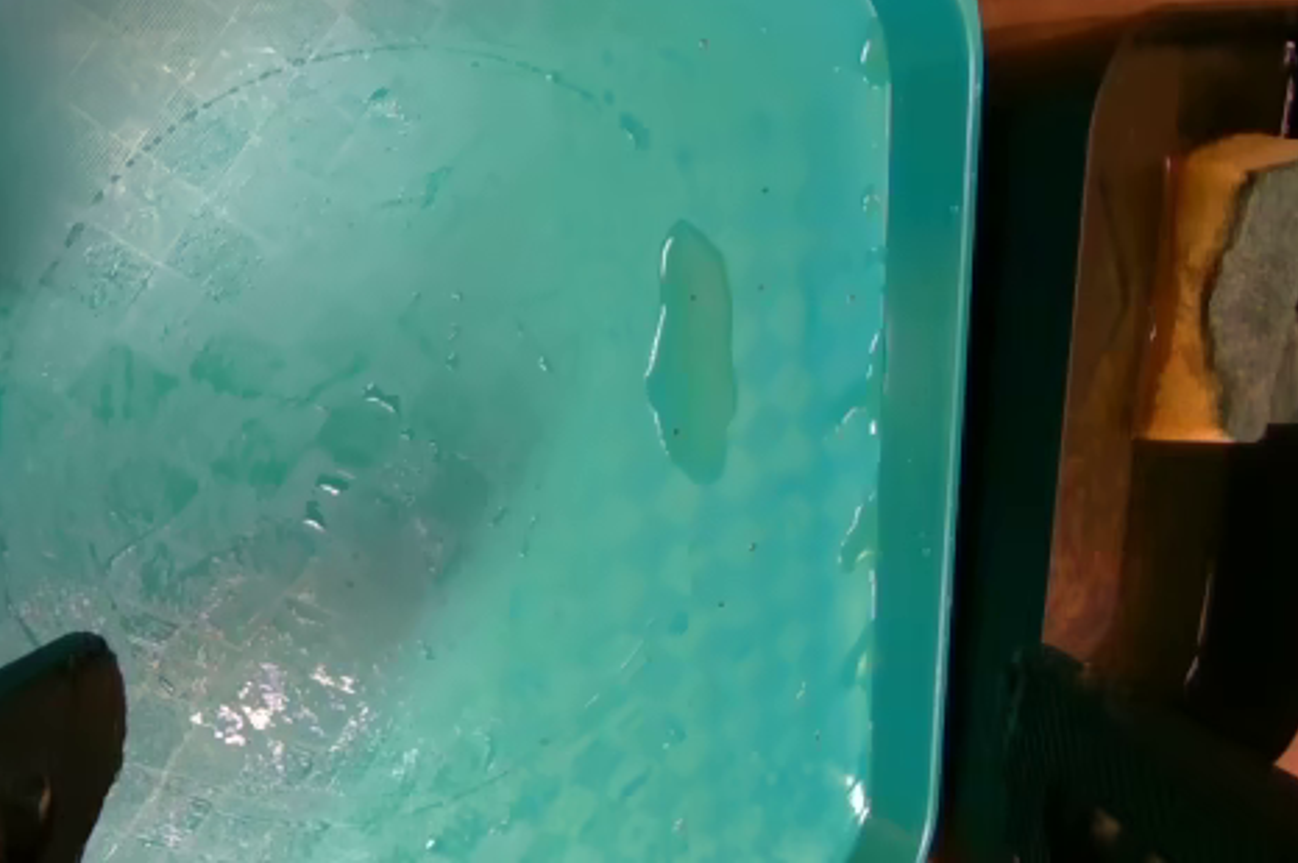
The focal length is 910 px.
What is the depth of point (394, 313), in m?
0.17
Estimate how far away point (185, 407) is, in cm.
15.1
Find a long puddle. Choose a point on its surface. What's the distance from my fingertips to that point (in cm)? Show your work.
Where the fingertips would meet: at (550, 684), depth ~ 9.5 cm
Long puddle: at (689, 385), depth ~ 20.6 cm
Ahead = object depth - fingertip depth = 20.6 - 9.5 = 11.1 cm
Right of the fingertips ~ 3.0 cm
Down from the fingertips ~ -2.9 cm
Distance = sqrt(ahead**2 + right**2 + down**2) = sqrt(11.1**2 + 3.0**2 + (-2.9)**2) = 11.9 cm
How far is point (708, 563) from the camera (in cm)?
22.1
